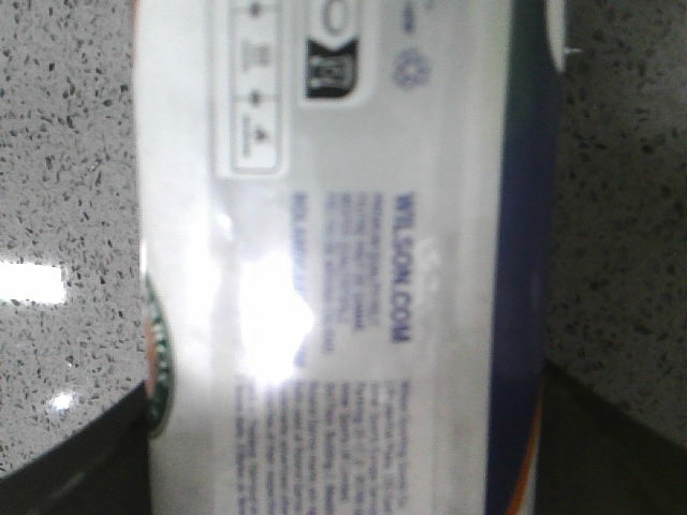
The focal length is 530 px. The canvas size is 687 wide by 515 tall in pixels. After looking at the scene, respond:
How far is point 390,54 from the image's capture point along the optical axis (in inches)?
2.56

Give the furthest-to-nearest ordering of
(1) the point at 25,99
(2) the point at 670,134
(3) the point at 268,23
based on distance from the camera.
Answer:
(1) the point at 25,99, (2) the point at 670,134, (3) the point at 268,23

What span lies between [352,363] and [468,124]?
3.5 cm

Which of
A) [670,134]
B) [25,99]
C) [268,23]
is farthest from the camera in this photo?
[25,99]

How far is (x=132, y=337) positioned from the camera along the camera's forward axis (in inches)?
6.53

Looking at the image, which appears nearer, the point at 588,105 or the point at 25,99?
the point at 588,105

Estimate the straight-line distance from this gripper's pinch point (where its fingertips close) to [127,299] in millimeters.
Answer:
85

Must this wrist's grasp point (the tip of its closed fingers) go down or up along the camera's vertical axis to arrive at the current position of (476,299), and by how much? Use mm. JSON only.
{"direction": "up", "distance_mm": 24}

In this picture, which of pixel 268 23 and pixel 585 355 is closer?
pixel 268 23

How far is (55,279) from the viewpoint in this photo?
171mm

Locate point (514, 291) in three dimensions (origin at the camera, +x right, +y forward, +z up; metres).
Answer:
(0.025, 0.076, -0.007)

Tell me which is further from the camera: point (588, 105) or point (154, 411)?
point (588, 105)

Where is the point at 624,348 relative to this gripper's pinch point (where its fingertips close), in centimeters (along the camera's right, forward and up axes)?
(6.5, 1.1, 0.7)

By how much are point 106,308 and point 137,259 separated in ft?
0.065

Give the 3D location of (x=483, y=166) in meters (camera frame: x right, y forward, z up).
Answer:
(0.019, 0.069, 0.010)

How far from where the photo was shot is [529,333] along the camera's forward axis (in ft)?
0.255

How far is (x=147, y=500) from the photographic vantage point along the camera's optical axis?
8.3 centimetres

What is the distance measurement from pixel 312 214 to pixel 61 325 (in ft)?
0.454

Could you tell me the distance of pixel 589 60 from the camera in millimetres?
121

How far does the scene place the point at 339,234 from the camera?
0.226ft

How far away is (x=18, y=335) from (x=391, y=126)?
16.5cm

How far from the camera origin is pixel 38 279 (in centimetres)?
17.2

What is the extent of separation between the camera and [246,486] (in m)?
0.075

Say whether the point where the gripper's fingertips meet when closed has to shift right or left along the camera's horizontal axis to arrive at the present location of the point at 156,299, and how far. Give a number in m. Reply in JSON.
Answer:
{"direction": "left", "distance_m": 0.029}

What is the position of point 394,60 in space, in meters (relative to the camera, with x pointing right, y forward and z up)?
(0.007, 0.065, 0.023)

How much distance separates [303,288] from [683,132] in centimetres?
9.9
